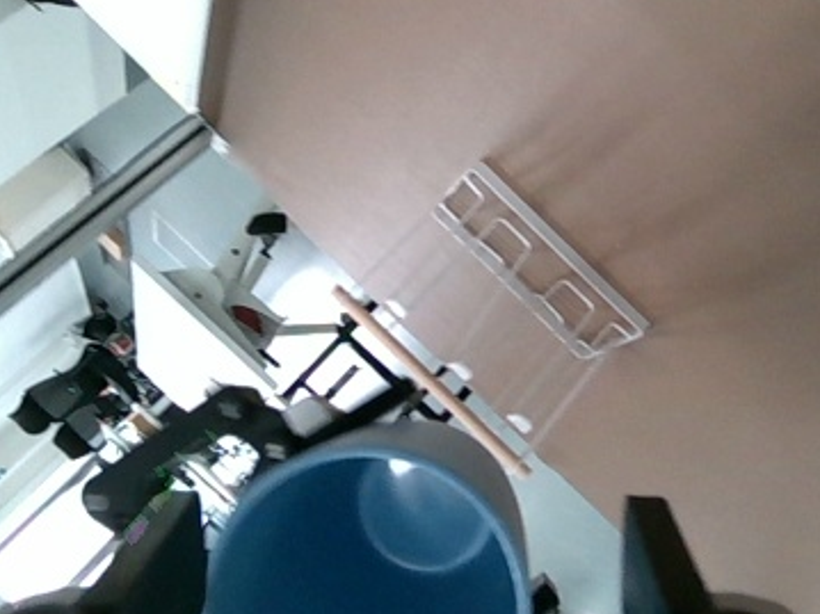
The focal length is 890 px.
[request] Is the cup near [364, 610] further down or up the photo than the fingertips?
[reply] Down
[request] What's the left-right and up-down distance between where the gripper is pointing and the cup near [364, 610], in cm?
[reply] Left by 2.2 cm, down by 7.1 cm
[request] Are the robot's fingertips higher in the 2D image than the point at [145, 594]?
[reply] Yes
